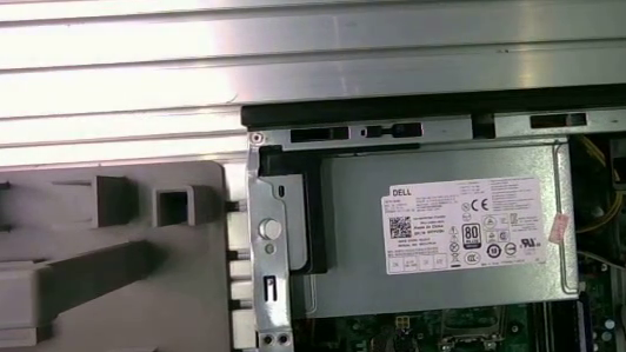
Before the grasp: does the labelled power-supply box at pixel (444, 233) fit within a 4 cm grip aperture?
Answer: No
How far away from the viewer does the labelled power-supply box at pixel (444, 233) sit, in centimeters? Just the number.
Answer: 22.4
